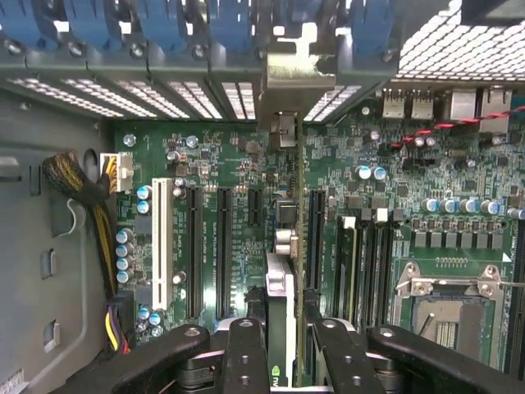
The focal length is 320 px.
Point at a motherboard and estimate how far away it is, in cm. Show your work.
Position in the image: (407, 221)
Edge pixels: (117, 211), (516, 239)
Size in pixels = √((516 - 117)² + (239 - 211)²) = 400 px
Real size ≈ 27.5 cm
Depth = focal length · real size / size in pixels = 320 · 27.5 / 400 = 22.0 cm
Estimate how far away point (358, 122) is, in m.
0.214
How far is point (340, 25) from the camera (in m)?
0.103
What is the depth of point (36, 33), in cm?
9.5
